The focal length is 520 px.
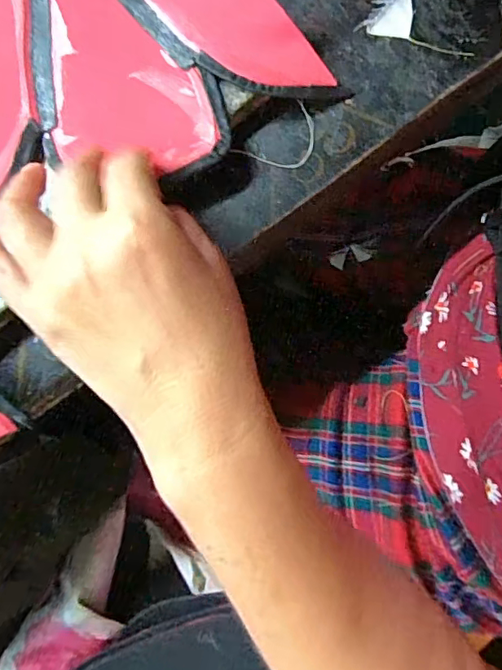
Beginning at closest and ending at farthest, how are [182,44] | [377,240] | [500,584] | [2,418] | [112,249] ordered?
[112,249], [182,44], [2,418], [500,584], [377,240]

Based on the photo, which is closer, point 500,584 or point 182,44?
point 182,44

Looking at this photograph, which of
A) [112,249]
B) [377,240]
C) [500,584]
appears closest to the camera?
[112,249]

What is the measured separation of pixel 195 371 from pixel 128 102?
15.9 centimetres

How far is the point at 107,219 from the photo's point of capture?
199 mm

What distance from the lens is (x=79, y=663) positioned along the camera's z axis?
48.5 centimetres

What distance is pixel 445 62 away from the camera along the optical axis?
10.35 inches

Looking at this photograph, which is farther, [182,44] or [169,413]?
[182,44]

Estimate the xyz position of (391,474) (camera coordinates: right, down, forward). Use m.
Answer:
(0.107, 0.098, 0.415)

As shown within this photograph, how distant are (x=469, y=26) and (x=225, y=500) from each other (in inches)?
10.95

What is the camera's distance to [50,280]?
0.672 feet

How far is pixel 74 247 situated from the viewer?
0.201 meters

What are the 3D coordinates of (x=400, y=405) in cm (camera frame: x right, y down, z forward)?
(11.9, 4.9, 42.0)

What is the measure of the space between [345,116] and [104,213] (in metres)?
0.153

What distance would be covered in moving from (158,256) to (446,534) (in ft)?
1.027

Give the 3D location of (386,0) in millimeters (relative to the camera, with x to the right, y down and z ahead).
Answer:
(80, -198, 264)

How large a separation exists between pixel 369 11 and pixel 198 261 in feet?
0.638

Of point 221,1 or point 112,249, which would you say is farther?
point 221,1

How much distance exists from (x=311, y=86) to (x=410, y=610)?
25.5 centimetres

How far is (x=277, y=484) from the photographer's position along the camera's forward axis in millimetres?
214

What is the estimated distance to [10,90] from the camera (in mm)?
265

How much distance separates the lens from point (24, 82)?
0.264 metres

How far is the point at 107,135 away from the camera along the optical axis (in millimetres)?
265
